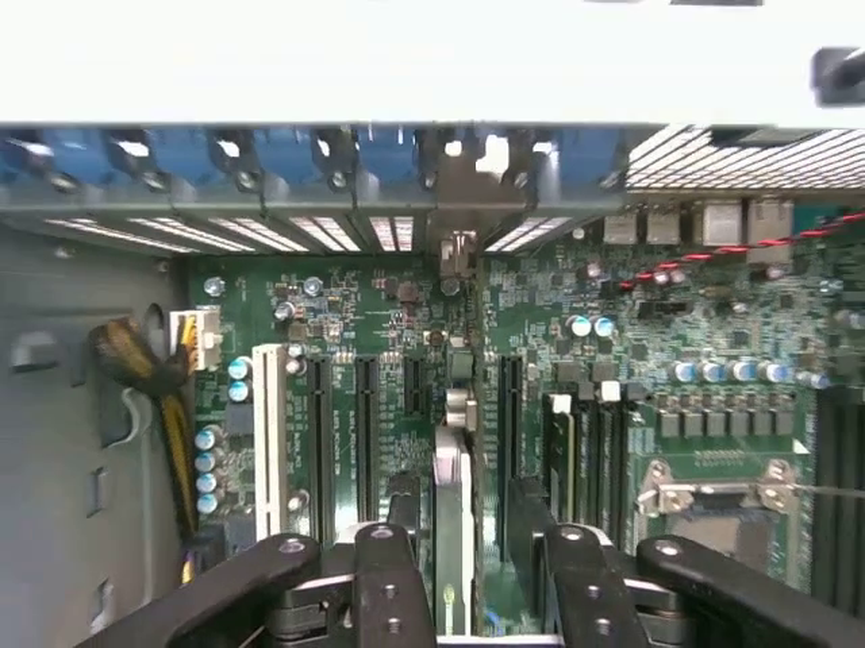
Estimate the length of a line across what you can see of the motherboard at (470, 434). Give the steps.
Actual span ≈ 27.3 cm
Endpoints: (197, 460), (816, 402)
Apparent span = √((816 − 197)² + (460 − 402)²) = 622 px
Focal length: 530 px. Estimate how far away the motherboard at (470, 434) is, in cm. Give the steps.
Distance from the camera = focal length × actual span ÷ apparent span = 530 × 27.3 ÷ 622 = 23.3 cm
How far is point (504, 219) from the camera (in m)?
0.134
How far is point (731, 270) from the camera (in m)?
0.233
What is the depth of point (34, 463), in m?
0.142
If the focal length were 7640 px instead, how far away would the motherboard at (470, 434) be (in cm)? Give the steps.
Distance from the camera = focal length × actual span ÷ apparent span = 7640 × 27.3 ÷ 622 = 335.3 cm
